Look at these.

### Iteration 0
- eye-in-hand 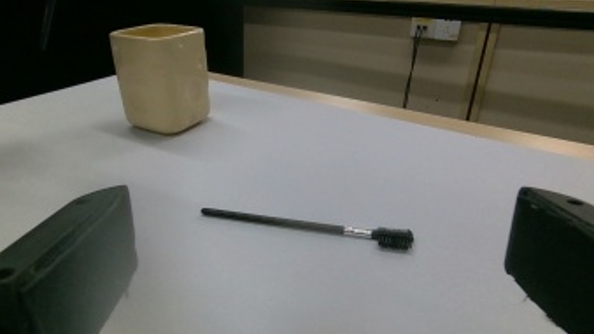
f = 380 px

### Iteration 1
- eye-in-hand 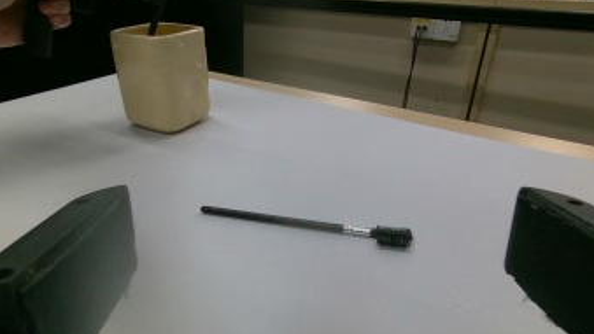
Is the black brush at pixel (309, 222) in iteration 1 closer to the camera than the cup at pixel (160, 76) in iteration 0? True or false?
true
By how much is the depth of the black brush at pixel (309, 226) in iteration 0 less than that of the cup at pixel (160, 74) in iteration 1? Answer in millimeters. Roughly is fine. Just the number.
114
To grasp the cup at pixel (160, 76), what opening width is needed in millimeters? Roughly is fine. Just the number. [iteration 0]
100
